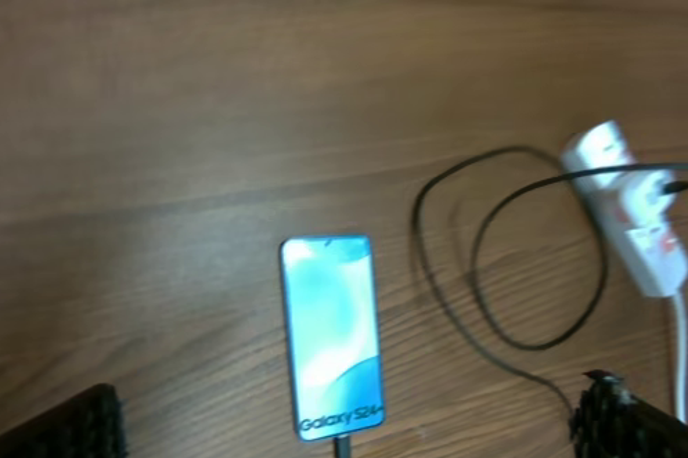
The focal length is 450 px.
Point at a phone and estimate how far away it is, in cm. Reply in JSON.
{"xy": [326, 260], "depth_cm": 36.0}
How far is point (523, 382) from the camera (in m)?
0.440
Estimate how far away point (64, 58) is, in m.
0.307
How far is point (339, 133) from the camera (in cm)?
38.2
